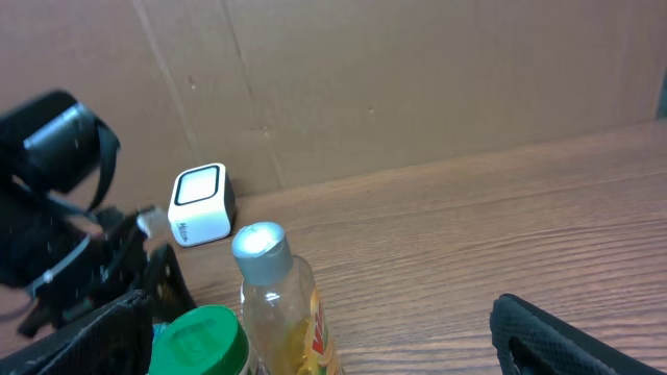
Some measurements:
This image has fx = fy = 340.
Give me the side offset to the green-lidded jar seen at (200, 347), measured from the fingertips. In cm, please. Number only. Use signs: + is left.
+9.1
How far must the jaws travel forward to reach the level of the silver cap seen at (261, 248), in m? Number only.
0.080
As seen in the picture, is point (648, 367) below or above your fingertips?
Below
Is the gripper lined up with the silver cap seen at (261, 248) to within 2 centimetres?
No
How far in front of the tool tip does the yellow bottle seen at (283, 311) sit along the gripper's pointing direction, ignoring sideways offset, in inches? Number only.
2.9
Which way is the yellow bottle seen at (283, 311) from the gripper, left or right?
left
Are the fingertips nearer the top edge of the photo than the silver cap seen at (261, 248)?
No
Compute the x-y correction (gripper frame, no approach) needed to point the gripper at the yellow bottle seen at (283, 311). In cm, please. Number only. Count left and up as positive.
+2.7, -7.5
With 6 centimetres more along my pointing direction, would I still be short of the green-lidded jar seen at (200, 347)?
Yes
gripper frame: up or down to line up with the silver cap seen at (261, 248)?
down
